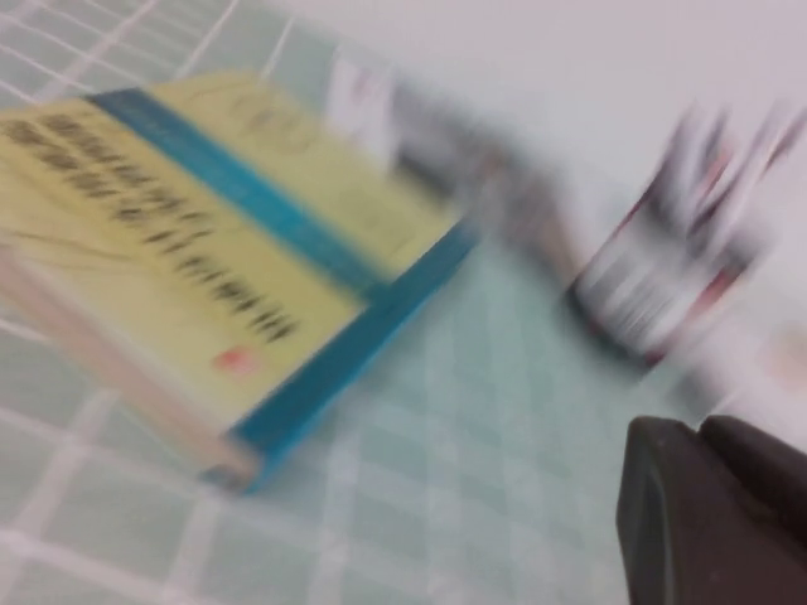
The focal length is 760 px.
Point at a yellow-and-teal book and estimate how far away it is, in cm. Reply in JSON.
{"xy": [214, 252], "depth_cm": 34.5}
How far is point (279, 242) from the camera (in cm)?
38.3
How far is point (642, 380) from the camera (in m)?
0.52
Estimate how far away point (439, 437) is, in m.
0.38
